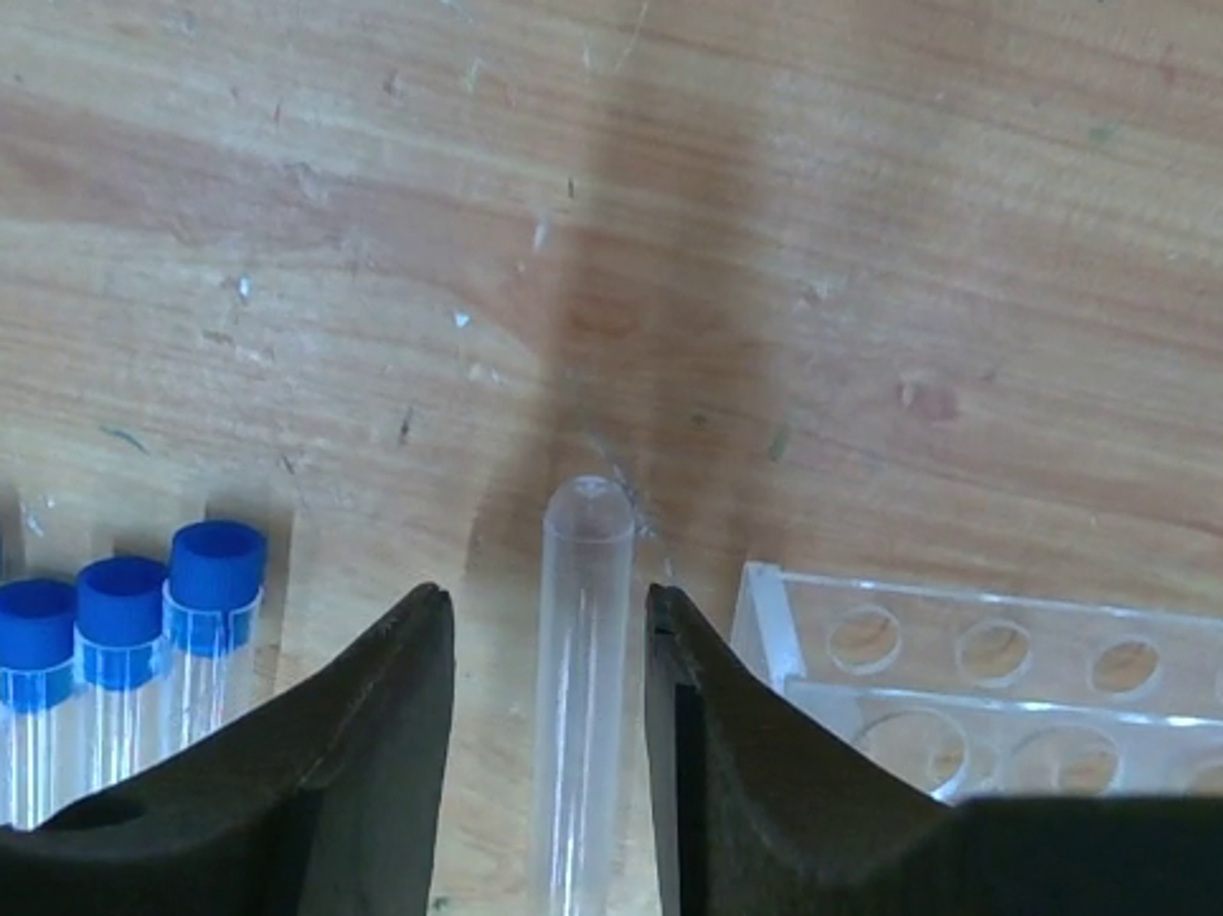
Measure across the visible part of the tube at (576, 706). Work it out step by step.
Real span ≈ 1.3 cm
Edges: (535, 705), (621, 709)
Apparent span = sqrt((621 - 535)^2 + (709 - 705)^2) = 86 px
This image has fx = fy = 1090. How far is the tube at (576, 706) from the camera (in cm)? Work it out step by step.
Distance = focal length * real span / apparent span = 1090 * 1.3 / 86 = 16.5 cm
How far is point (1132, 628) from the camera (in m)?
0.158
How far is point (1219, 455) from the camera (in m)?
0.149
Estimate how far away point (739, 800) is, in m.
0.077
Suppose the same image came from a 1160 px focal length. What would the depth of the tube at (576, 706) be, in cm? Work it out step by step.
Distance = focal length * real span / apparent span = 1160 * 1.3 / 86 = 17.5 cm
